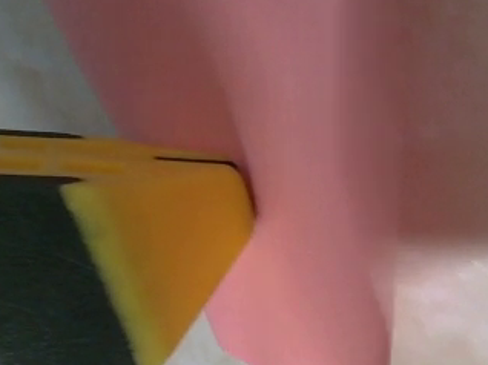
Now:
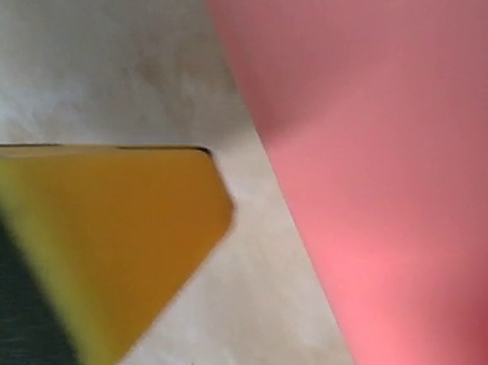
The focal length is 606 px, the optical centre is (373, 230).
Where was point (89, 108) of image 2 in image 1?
out of view
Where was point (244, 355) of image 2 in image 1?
hidden
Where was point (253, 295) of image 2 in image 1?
hidden
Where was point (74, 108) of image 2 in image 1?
out of view
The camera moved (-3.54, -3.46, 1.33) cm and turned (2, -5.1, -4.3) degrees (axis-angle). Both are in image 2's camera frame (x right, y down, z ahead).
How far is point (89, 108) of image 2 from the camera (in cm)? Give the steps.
Same point in image 1: out of view, so can't triangulate
Depth: about 17.7 cm
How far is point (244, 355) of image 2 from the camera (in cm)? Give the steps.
Same point in image 1: hidden, so can't triangulate
Depth: about 18.5 cm
